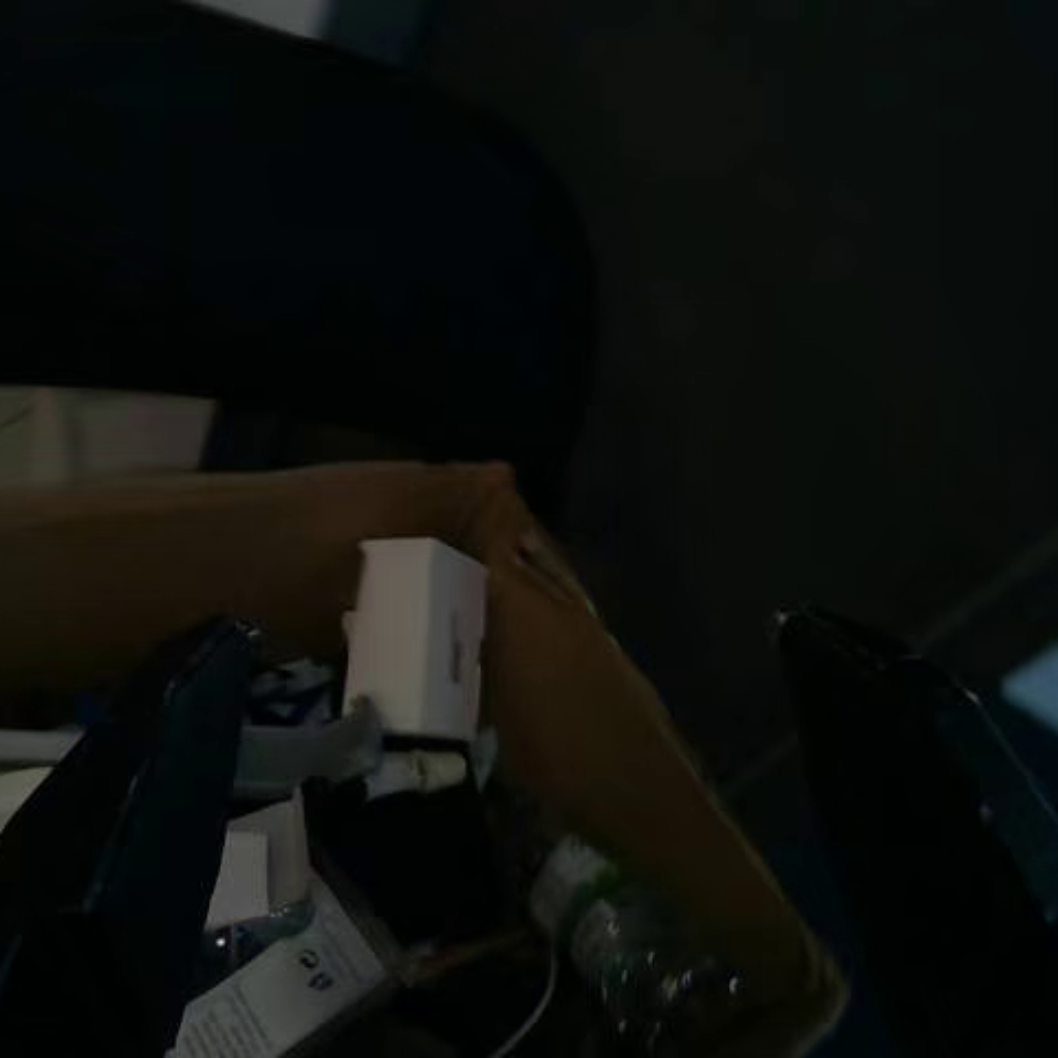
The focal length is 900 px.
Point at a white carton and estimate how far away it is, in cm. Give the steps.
Location: (417, 635)
Edge pixels: (406, 737), (420, 539)
Apparent span = √((420 - 406)² + (737 - 539)²) = 198 px
Real span ≈ 8.4 cm
Distance = focal length × real span / apparent span = 900 × 8.4 / 198 = 38.2 cm
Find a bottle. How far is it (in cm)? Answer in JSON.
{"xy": [611, 924], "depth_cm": 35.7}
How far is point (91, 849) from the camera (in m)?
0.070
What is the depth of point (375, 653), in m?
0.383
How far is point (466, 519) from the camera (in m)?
0.425
